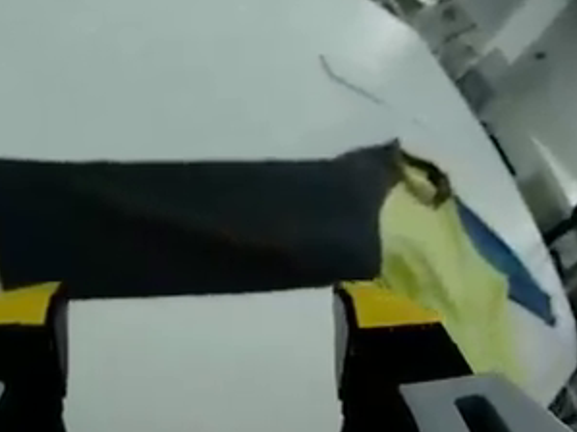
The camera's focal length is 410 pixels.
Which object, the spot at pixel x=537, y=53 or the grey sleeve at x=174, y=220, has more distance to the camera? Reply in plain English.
The spot at pixel x=537, y=53 is the farther one.
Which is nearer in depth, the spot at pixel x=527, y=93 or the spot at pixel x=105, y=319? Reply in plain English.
The spot at pixel x=105, y=319 sits closer.
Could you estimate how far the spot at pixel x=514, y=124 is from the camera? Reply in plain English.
About 4497 mm from the camera.
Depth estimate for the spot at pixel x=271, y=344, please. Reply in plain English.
The camera is 268 mm from the spot at pixel x=271, y=344.
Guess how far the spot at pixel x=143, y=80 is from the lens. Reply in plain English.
The depth is 315 mm.
